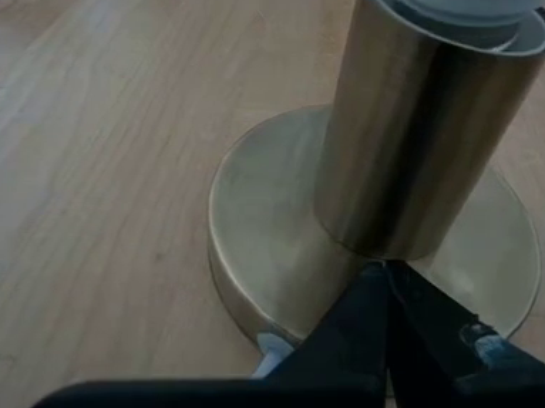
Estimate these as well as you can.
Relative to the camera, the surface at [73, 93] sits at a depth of 195 mm.
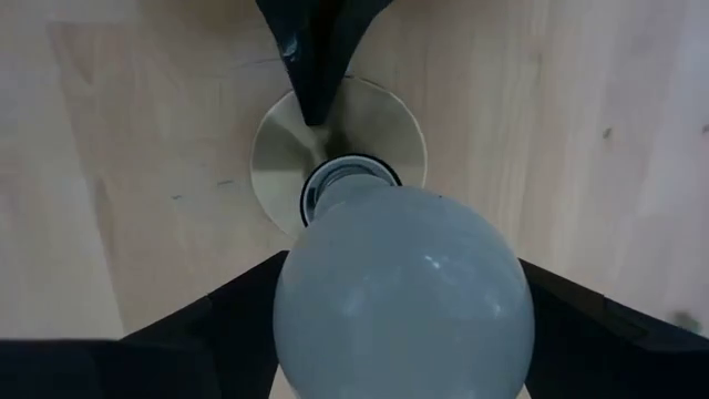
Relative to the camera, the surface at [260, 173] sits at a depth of 204 mm.
